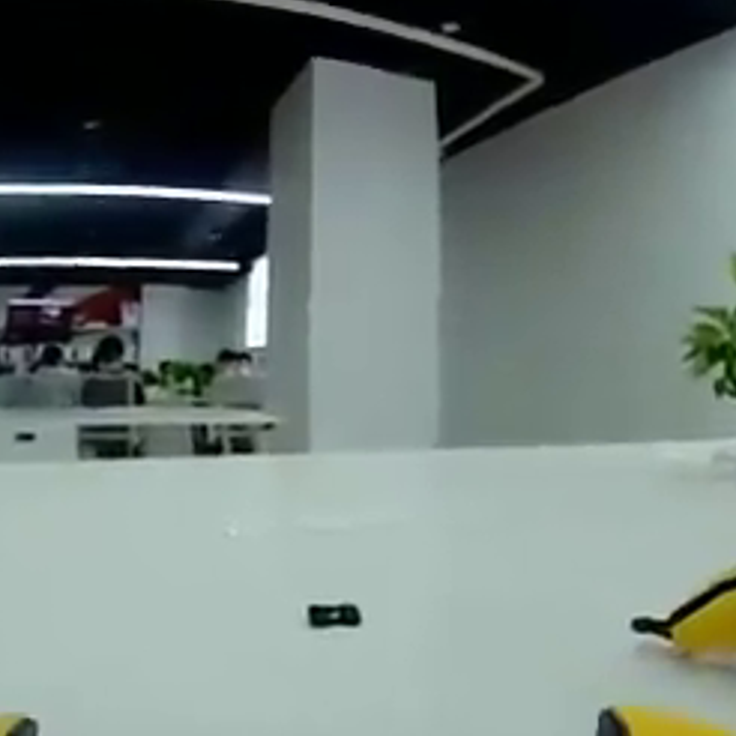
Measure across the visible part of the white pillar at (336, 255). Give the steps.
Physical span ≈ 86.8 cm
Opposite edges: (270, 255), (438, 255)
Apparent span = 438 - 270 = 168 px
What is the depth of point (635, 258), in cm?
267.4
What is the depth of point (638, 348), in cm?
269.4
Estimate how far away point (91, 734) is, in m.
0.21
